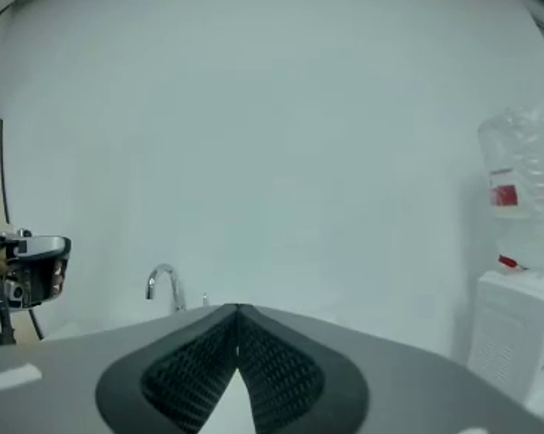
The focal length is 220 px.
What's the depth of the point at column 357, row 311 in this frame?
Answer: Approx. 747 millimeters
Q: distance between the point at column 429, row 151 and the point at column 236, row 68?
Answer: Approx. 792 millimeters
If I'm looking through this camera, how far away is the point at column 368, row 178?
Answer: Approx. 747 millimeters
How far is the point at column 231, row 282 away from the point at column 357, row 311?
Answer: Approx. 446 millimeters
